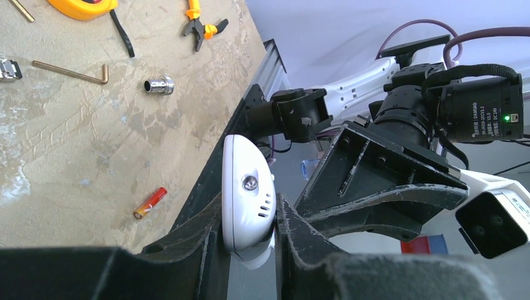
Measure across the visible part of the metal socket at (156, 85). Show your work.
Physical size ≈ 3.3 cm
Endpoints: (144, 85), (174, 85)
Size in the image = 174 - 144 = 30 px
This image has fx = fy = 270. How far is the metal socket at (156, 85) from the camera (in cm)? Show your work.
Distance from the camera = focal length × physical size / size in the image = 270 × 3.3 / 30 = 29.7 cm
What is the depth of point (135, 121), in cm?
29.2
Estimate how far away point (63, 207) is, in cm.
21.7
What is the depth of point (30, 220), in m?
0.197
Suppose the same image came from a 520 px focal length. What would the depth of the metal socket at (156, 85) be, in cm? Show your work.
Distance from the camera = focal length × physical size / size in the image = 520 × 3.3 / 30 = 57.2 cm
